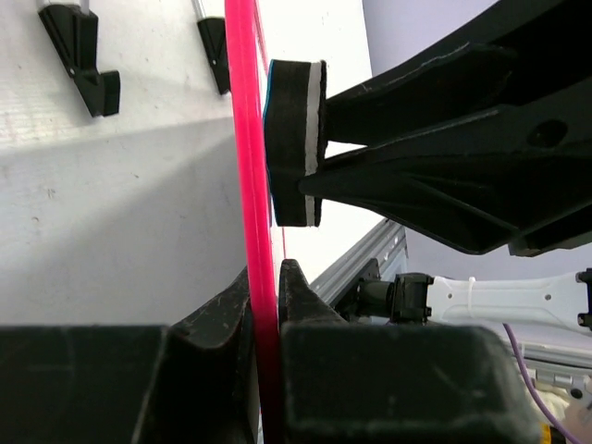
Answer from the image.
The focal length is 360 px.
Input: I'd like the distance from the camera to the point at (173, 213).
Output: 0.324 m.
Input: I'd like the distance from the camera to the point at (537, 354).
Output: 0.752 m.
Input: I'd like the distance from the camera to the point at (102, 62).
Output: 0.270 m.
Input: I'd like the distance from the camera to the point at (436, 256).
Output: 0.846 m.
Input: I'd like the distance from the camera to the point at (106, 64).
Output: 0.273 m.
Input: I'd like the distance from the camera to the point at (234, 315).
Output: 0.086 m.
